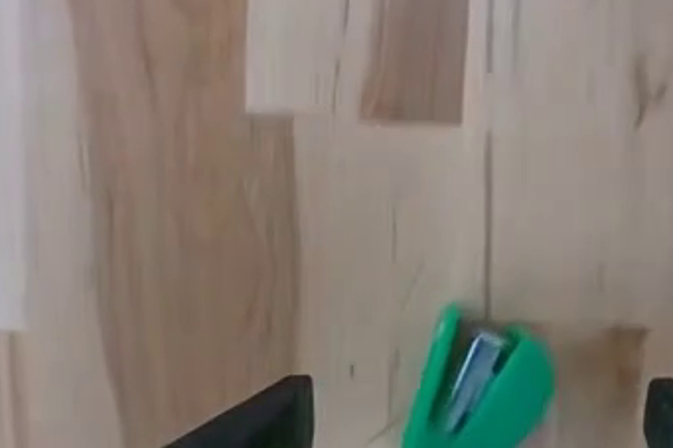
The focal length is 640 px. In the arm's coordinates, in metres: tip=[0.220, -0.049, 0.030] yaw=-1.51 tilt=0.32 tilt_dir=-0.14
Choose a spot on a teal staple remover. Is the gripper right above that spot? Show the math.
Teal staple remover: at (488, 379)
Where the gripper would land: (463, 389)
Offset right in the image ≈ 0.006 m
Offset up in the image ≈ 0.003 m
Image right, in the arm's axes = (cos(yaw), sin(yaw)) = (cos(-1.51), sin(-1.51)) = (0.061, -0.998)
Image up, in the arm's axes = (-sin(yaw), cos(yaw)) = (0.998, 0.061)
Move = offset right * image right + offset up * image up = 0.006 * (0.061, -0.998) + 0.003 * (0.998, 0.061) = (0.003, -0.006) m
Target = tip + move = (0.220, -0.049) + (0.003, -0.006) = (0.223, -0.055) m
Distance to move = sqrt(0.003^2 + (-0.006)^2) = 0.007 m
Lined up (within 0.02 m)? 0.007 < 0.02, so yes
